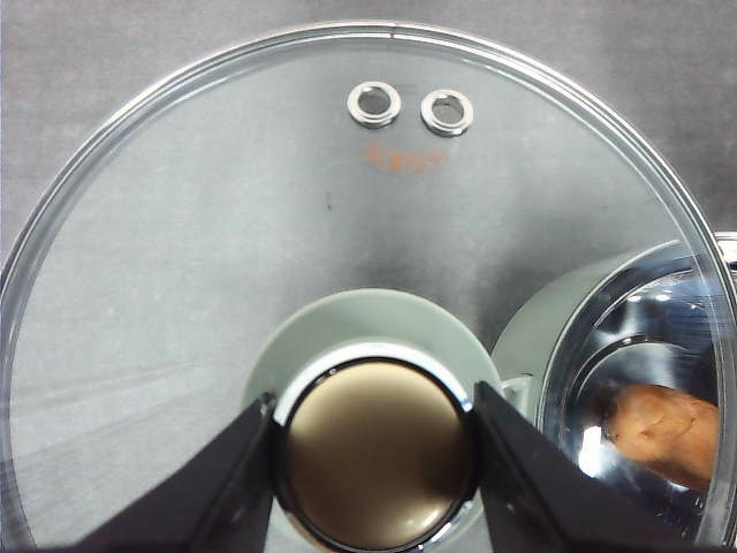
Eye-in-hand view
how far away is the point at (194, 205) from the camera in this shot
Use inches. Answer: ~17.1 in
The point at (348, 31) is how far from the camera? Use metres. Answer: ~0.163 m
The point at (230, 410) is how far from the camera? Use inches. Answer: ~16.0 in
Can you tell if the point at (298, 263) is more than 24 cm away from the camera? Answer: yes
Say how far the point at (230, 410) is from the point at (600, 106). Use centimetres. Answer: ~34.3 cm
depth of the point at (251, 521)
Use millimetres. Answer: ~99 mm
